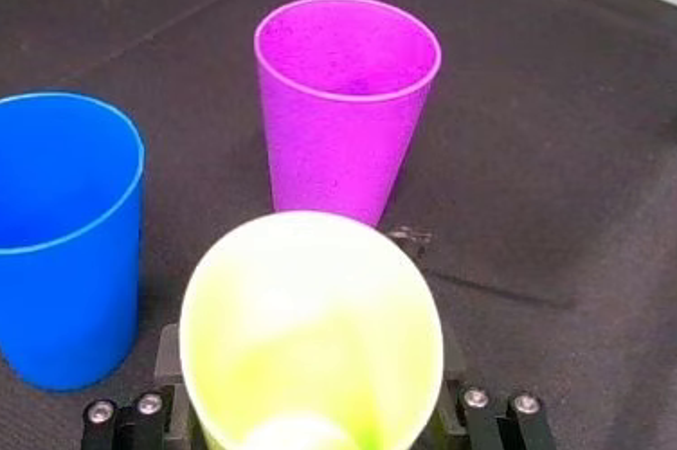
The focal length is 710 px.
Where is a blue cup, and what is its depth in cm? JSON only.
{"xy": [24, 193], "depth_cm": 23.3}
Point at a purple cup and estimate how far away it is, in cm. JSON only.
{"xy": [348, 63], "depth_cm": 28.3}
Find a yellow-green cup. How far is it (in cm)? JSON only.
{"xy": [308, 328], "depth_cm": 18.2}
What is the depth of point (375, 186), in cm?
26.1
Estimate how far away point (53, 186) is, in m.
0.236
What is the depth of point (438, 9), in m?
0.423
